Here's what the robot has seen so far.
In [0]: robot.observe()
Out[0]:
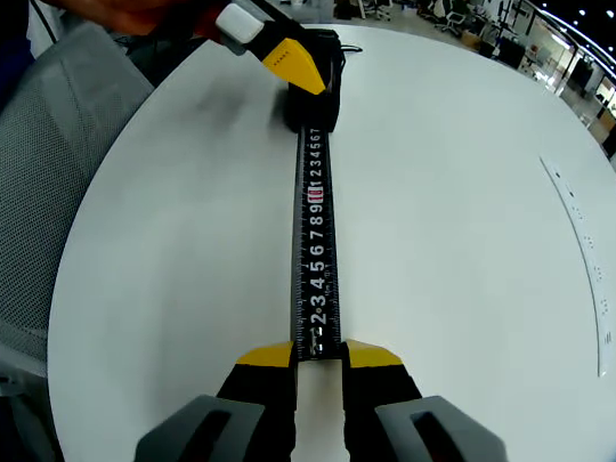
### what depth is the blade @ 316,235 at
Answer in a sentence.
It's about 13.6 cm away.

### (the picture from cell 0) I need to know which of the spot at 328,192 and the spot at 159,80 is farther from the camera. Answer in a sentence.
It would be the spot at 159,80.

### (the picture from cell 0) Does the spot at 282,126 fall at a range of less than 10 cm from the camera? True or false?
False

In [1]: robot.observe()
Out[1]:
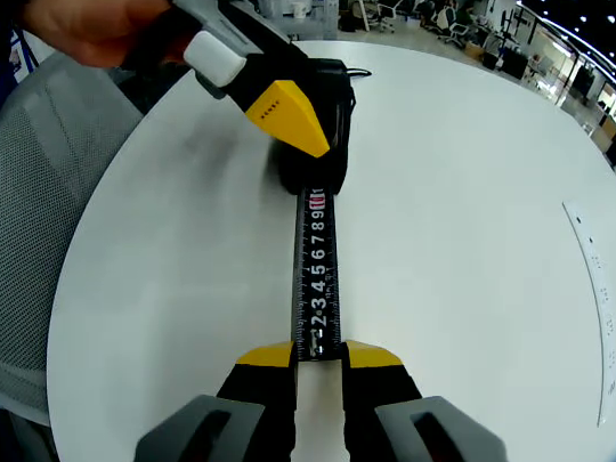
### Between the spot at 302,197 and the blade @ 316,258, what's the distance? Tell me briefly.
Around 5.0 cm.

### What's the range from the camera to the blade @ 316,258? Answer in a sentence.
The depth is 13.3 cm.

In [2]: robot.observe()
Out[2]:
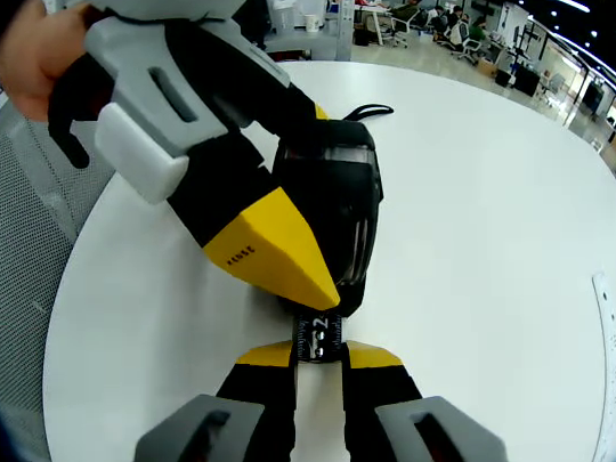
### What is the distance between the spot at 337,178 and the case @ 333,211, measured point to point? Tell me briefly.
Just about 1.2 cm.

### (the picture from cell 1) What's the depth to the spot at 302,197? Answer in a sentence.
The camera is 16.4 cm from the spot at 302,197.

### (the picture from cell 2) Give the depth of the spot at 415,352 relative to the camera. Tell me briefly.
12.0 cm from the camera.

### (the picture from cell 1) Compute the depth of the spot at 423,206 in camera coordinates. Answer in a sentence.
The camera is 17.6 cm from the spot at 423,206.

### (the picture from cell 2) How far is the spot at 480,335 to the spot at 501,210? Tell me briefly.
12.5 cm

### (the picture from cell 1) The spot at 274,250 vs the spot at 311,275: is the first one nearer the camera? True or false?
False

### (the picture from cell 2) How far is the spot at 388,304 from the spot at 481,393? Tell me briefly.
Around 9.3 cm, point to point.

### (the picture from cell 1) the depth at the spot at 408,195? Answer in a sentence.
It's roughly 18.1 cm from the lens.

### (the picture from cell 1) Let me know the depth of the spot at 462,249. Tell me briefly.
15.5 cm from the camera.

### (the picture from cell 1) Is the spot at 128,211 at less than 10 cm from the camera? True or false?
False

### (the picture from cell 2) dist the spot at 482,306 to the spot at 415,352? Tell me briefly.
roughly 6.2 cm

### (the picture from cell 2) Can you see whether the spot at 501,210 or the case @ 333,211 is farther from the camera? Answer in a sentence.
The farther one is the spot at 501,210.

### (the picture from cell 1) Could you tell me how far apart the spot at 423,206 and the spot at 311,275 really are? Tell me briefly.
Looks like 11.1 cm.

